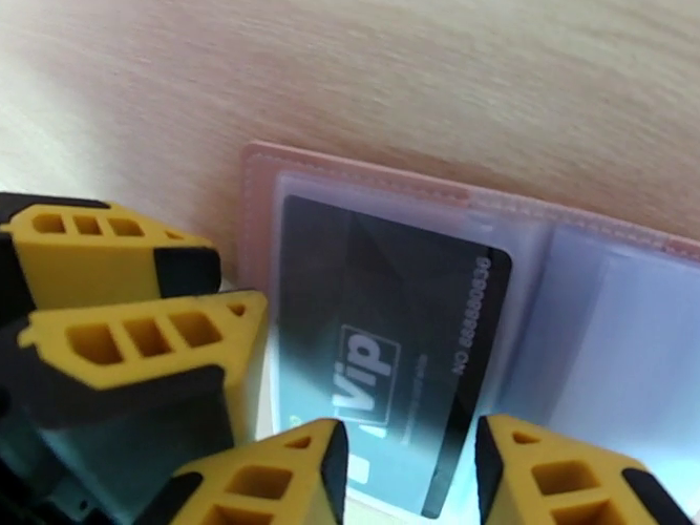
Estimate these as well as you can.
Question: Is 10 centimeters of forward travel too little to carry the fingertips to the point where they line up with the holder at x=255, y=202?
Answer: No.

Question: Across the image, toward the holder at x=255, y=202, which way does the black credit card at x=391, y=307 need to go? Left or right?
Answer: Left.

Question: Using the black credit card at x=391, y=307 as the anchor, which vertical direction in the image is the holder at x=255, y=202? Answer up or down.
Answer: Up.

Question: Would the fingertips overshoot the black credit card at x=391, y=307 if the gripper advanced 3.3 centimeters?
Answer: Yes.

